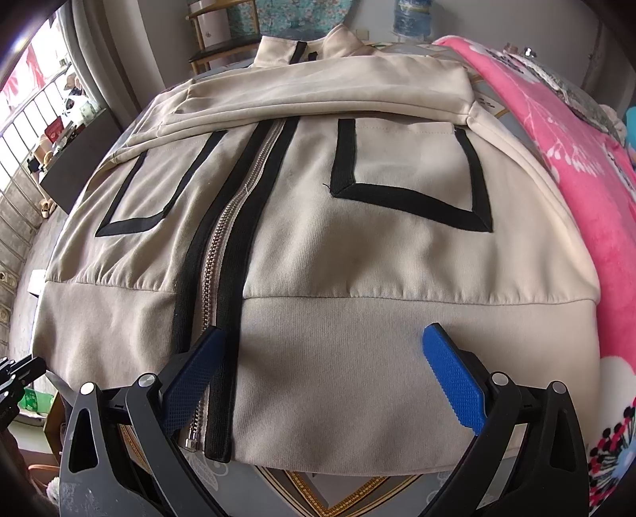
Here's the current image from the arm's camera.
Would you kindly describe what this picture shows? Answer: A beige jacket with black trim and a front zipper lies spread out beneath two gripper fingers with blue pads, with a pink flowered blanket beside it and a room in the background.
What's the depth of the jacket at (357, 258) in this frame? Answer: Roughly 12.7 centimetres.
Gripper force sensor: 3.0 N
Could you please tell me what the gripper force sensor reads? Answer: 3.0 N
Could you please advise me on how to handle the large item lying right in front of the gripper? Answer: Pinch the fabric gently, avoiding the zip.
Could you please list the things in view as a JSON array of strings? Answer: ["beige jacket", "zipper", "pink flowered blanket", "gripper fingers with blue pads", "chair", "water bottle", "curtain", "metal railing"]
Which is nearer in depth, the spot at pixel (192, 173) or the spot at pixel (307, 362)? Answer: The spot at pixel (307, 362).
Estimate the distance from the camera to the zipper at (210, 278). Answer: Roughly 12.2 centimetres.
